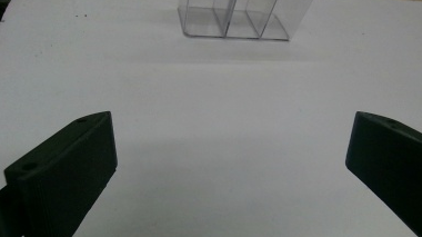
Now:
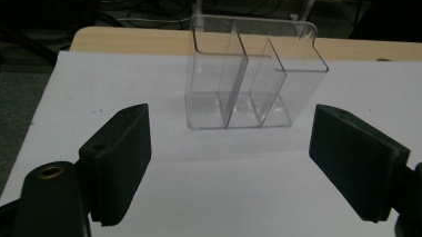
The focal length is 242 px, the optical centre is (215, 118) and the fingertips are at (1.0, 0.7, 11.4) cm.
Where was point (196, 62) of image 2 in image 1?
out of view
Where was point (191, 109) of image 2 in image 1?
[186, 20]
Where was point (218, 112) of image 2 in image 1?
[214, 24]
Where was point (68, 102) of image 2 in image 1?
[45, 6]
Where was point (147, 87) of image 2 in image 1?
out of view
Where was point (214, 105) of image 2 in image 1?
[210, 18]
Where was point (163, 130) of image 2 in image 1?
[158, 37]
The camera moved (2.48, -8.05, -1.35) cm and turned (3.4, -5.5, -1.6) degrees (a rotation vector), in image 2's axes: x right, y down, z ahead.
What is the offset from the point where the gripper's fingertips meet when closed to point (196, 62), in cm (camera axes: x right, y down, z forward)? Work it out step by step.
In image 1: out of view, so can't triangulate
Estimated depth ~ 20.4 cm
Right of the camera = (x - centre x) * depth / focal length = (196 - 215) * 20.4 / 242 = -1.6 cm
Down from the camera = (y - centre y) * depth / focal length = (62 - 118) * 20.4 / 242 = -4.7 cm
Offset = (right, down, depth) - fingertips = (-1.6, -4.7, 20.4) - (1.0, 0.7, 11.4) = (-2.6, -5.4, 9.0) cm
Between the fingers? no
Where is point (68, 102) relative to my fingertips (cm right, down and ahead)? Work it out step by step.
In image 1: (45, 6)
Lens distortion: small
With the camera's turn undone = (45, 6) rotated by (-3.4, 5.5, 1.6) degrees = (84, 25)
Disparity in y = 25 - 102 = -77 px
Pixels from centre = 25 - 118 = -93 px
Depth = (focal length * move down - pixels from centre * move ahead) / disparity = (242 * (-8.05) - (-93) * (-1.35)) / (-77) = (-1948.1 - 125.55) / (-77) = -2073.65 / (-77) = 26.9 cm
Right of the camera ~ -16.5 cm
Down from the camera ~ -1.7 cm
Offset = (right, down, depth) - fingertips = (-16.5, -1.7, 26.9) - (1.0, 0.7, 11.4) = (-17.5, -2.4, 15.5) cm
Between the fingers? no
